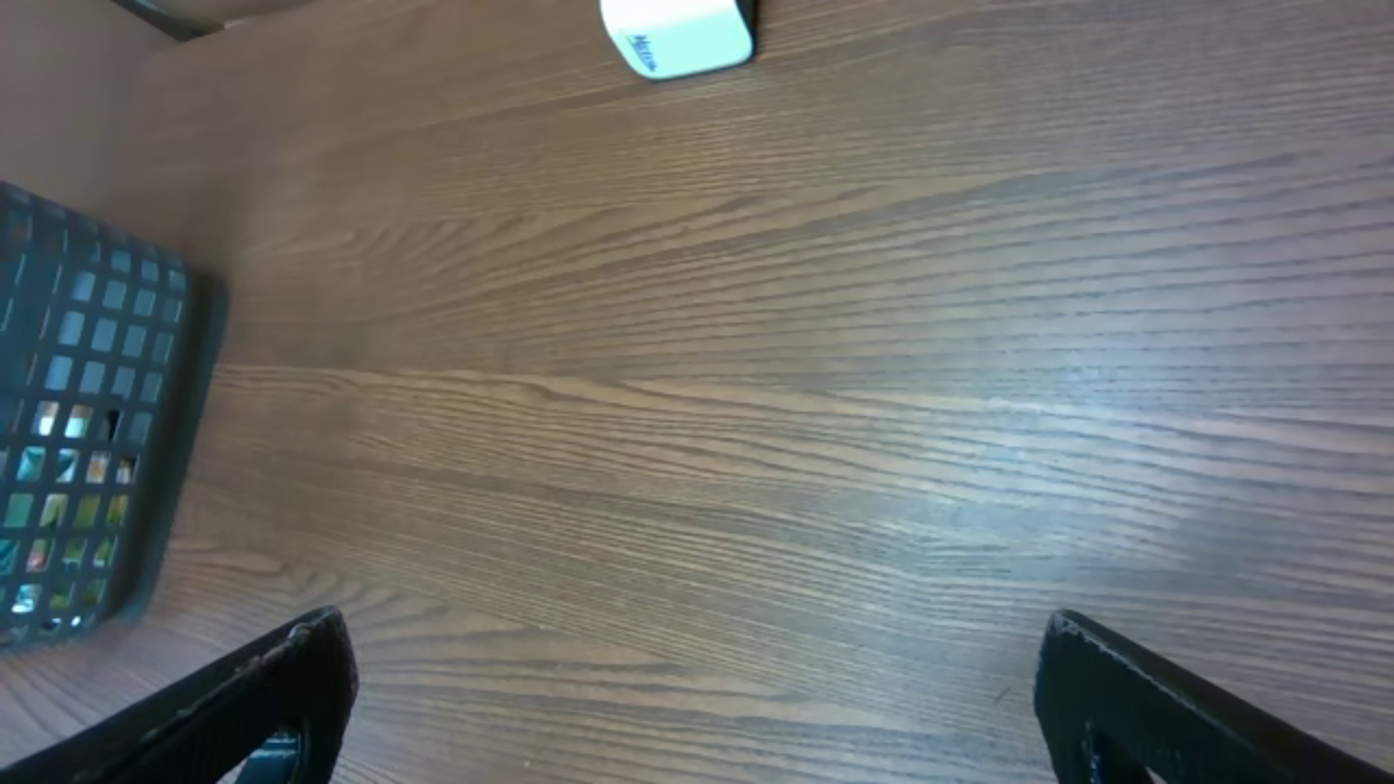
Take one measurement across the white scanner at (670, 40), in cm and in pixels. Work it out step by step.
Real span ≈ 9.1 cm
Opposite edges: (613, 40), (754, 40)
Span in the image = 754 − 613 = 141 px
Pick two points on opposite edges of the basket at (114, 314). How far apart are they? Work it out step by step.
Real span ≈ 33.9 cm
Opposite edges: (113, 229), (113, 617)
Span in the image = 617 − 229 = 388 px
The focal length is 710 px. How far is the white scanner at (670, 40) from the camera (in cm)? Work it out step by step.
Distance = focal length × real span / span in the image = 710 × 9.1 / 141 = 45.8 cm
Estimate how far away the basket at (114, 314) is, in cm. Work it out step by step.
Distance = focal length × real span / span in the image = 710 × 33.9 / 388 = 62.0 cm
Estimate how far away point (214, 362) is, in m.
0.666
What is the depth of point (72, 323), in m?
0.552
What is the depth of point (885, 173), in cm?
40.4
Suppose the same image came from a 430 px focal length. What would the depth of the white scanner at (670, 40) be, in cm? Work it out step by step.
Distance = focal length × real span / span in the image = 430 × 9.1 / 141 = 27.8 cm
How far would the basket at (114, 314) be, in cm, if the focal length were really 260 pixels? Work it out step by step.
Distance = focal length × real span / span in the image = 260 × 33.9 / 388 = 22.7 cm
